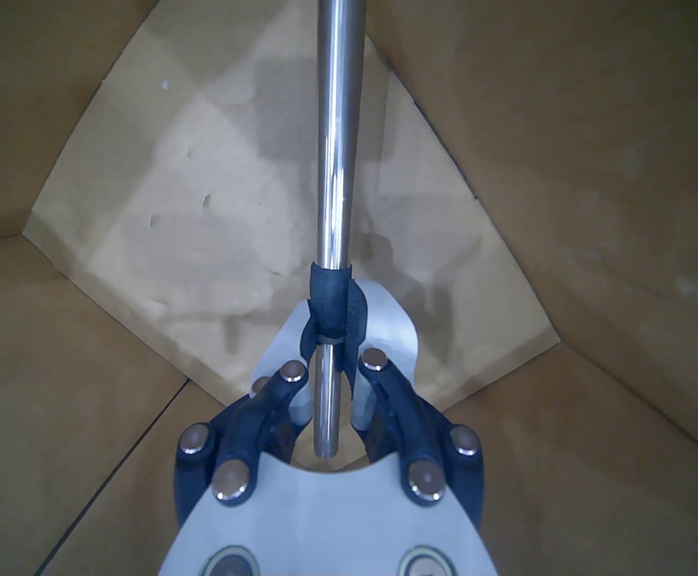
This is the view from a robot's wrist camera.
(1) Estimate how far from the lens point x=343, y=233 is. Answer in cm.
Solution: About 10.4 cm
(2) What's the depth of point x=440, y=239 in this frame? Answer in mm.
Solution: About 148 mm
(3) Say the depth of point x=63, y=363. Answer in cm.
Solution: About 12.0 cm
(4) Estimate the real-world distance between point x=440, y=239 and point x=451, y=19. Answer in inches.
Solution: About 3.7 in
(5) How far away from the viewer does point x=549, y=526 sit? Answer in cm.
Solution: About 11.0 cm
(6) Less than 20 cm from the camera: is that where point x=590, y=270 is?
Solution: Yes
